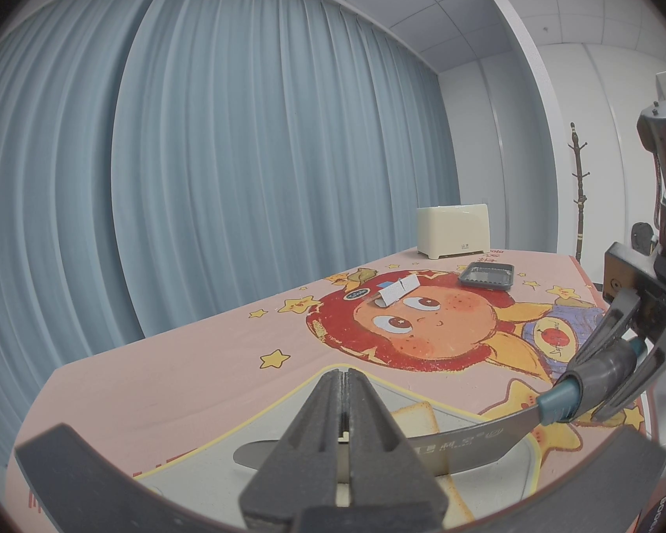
Query: Check whether the distance from the camera to point (x=380, y=153) is below 2.5 meters.
Result: Yes.
Query: Straight-line distance, point (x=436, y=103) to point (x=435, y=167)?
Result: Roughly 0.96 meters in a straight line.
Query: Please determine how far apart point (x=380, y=153) and point (x=424, y=241) are.
Result: Estimated: 1.03 meters.
Query: Tell me the distance from the viewpoint to point (x=469, y=136).
Result: 1.98 meters, roughly.
Query: Straight-line distance, point (x=469, y=136) to point (x=453, y=221)?
Result: Roughly 2.47 meters in a straight line.
Query: What distance is point (x=435, y=167) from the camera at?
Result: 1.85 meters or so.
